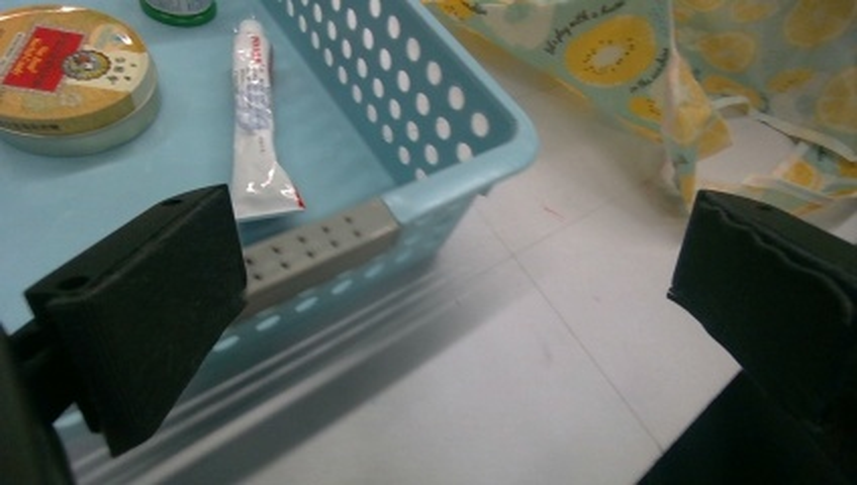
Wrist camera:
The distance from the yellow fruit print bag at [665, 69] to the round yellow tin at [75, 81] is 0.29m.
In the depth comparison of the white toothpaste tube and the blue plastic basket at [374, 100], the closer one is the white toothpaste tube.
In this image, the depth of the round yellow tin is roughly 0.18m.
